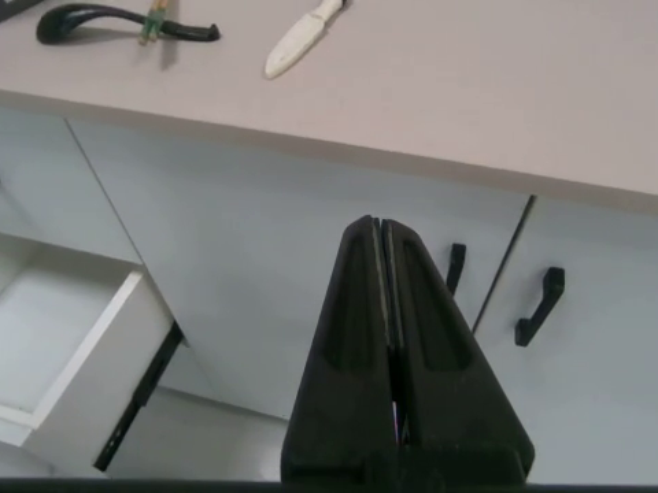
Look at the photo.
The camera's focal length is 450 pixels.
Query: What's the camera depth reading for the point at [614, 206]?
Result: 305 millimetres
Query: Camera distance of the point at [162, 228]?
Result: 489 millimetres
Query: Depth reading at the point at [250, 67]?
Result: 391 millimetres
Query: Which is the more distant of the point at [155, 397] and the point at [528, 95]?
Result: The point at [155, 397]
Query: Distance of the point at [540, 206] from the lens?
Result: 338 millimetres
Query: i need the depth for the point at [87, 121]
Result: 370 millimetres
Query: Straight-line distance, the point at [540, 206] to the point at [87, 121]?
Result: 368 millimetres
